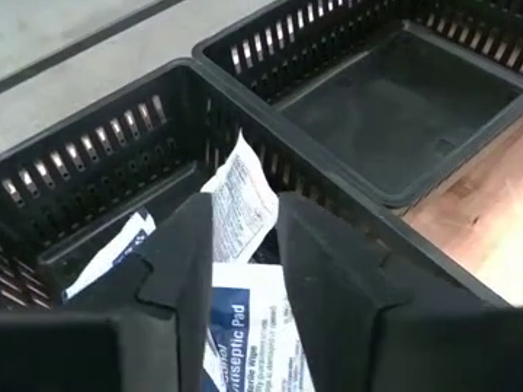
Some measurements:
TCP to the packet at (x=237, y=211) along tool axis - 4.3 centimetres
